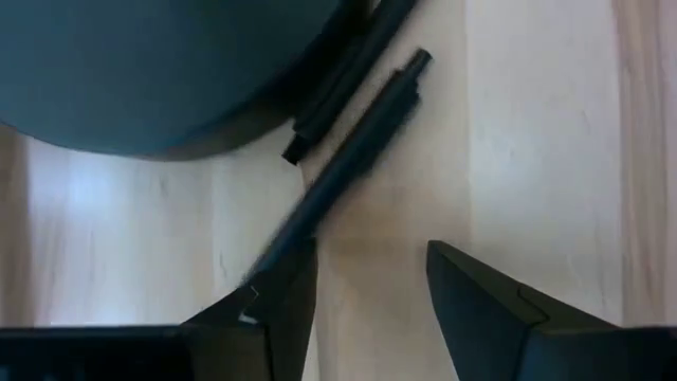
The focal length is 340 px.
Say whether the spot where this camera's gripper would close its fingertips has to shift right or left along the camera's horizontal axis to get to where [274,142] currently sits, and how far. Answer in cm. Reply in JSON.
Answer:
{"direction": "left", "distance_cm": 3.3}

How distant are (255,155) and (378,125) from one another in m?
0.045

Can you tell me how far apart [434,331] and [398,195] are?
4.8cm

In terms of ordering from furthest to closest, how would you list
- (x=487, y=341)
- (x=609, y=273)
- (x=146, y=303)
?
(x=146, y=303)
(x=609, y=273)
(x=487, y=341)

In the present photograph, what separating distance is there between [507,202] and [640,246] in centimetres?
4.1

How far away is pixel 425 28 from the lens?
0.117 metres

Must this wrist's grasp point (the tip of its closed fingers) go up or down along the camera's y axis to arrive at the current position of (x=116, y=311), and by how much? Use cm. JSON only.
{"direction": "down", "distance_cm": 2.8}

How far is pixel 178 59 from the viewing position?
0.103 m

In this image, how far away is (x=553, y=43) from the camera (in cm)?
11.0

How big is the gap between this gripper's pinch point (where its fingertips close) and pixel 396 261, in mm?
12

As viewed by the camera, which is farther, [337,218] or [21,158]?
[21,158]

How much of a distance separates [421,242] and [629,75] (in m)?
0.084

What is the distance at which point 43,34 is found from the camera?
109mm

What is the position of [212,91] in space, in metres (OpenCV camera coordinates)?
(-0.038, -0.030, 0.101)

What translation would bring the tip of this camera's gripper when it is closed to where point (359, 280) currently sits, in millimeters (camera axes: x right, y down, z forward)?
(-4, 11, 10)

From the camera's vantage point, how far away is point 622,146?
4.19 inches

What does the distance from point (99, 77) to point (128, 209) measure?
5.0cm

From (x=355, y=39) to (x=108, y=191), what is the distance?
0.111 m

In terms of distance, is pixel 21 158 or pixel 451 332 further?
pixel 21 158

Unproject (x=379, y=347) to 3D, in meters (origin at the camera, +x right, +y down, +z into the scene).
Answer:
(0.013, 0.053, 0.119)

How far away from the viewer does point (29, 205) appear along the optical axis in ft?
0.467

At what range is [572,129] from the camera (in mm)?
109

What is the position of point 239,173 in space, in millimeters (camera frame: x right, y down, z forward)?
(-36, -8, 122)

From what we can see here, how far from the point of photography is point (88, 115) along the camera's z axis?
0.108 m

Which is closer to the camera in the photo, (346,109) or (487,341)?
(487,341)

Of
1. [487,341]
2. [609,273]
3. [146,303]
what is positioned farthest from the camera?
[146,303]

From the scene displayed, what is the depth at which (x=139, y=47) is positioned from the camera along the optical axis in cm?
10.5
